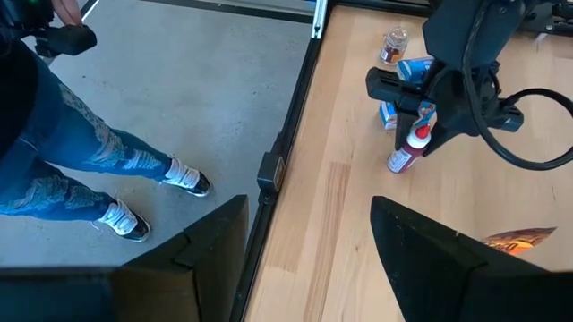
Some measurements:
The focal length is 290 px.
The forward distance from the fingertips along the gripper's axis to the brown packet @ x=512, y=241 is 0.169 m.
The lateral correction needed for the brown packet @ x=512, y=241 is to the right.
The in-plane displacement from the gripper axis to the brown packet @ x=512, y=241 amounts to 0.240 m to the right and 0.141 m down.
